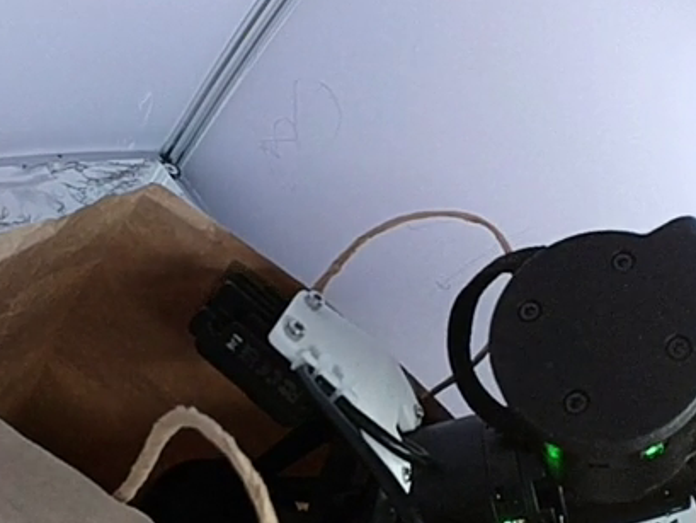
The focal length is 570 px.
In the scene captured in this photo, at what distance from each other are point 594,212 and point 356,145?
318mm

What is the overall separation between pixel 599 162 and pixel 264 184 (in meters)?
0.467

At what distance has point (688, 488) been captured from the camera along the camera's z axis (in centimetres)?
16.4

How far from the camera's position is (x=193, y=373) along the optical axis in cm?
29.3

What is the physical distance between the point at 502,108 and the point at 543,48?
0.089 m

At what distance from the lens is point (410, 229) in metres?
0.739

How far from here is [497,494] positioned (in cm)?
18.3

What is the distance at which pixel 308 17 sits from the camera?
770 millimetres

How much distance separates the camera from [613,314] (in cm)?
12.7

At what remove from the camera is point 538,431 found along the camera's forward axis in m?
0.121

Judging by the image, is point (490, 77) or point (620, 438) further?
point (490, 77)

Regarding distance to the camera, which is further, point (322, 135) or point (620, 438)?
point (322, 135)

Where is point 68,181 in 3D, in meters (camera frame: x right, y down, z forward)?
(-0.356, -0.111, 0.679)

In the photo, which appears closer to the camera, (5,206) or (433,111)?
(5,206)

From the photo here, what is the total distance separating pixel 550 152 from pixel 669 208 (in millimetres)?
152

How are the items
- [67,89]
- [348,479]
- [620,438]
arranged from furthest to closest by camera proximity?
[67,89], [348,479], [620,438]

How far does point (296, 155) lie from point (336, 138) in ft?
0.221

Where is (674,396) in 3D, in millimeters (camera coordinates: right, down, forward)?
(72, 27, 110)

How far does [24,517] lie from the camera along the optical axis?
16.1cm

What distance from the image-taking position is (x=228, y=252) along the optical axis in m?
0.261

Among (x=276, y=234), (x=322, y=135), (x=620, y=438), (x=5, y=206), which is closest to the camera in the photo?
(x=620, y=438)

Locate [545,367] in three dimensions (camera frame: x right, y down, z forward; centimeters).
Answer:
(4.6, 2.4, 12.8)

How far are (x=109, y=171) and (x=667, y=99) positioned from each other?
717 mm
